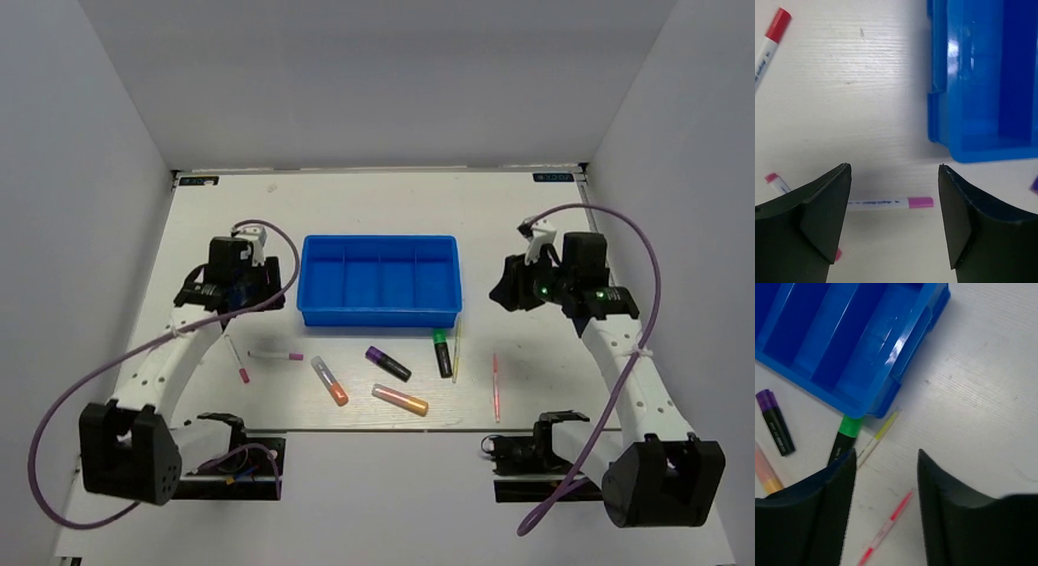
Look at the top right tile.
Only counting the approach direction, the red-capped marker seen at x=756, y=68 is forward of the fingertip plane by 113 mm.
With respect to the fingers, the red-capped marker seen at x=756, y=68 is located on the left.
